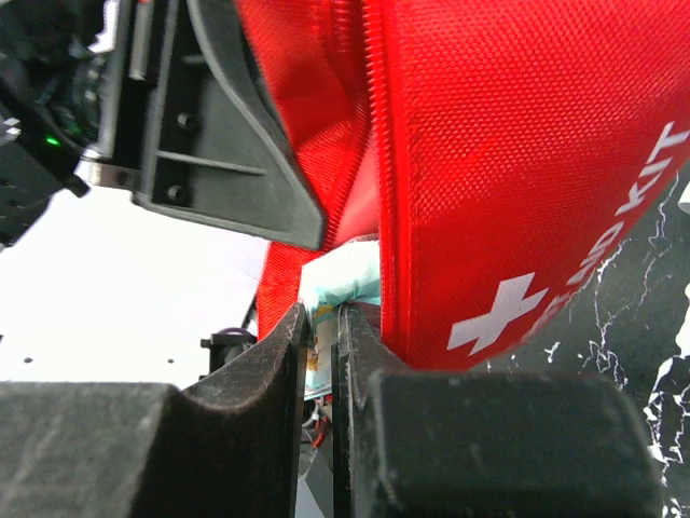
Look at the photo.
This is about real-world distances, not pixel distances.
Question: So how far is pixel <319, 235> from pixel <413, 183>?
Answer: 5.4 cm

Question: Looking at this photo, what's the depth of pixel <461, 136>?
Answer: 9.4 cm

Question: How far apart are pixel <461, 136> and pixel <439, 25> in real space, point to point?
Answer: 2.3 cm

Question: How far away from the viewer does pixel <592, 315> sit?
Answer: 28.4 cm

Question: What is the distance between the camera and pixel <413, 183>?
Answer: 9.6 cm

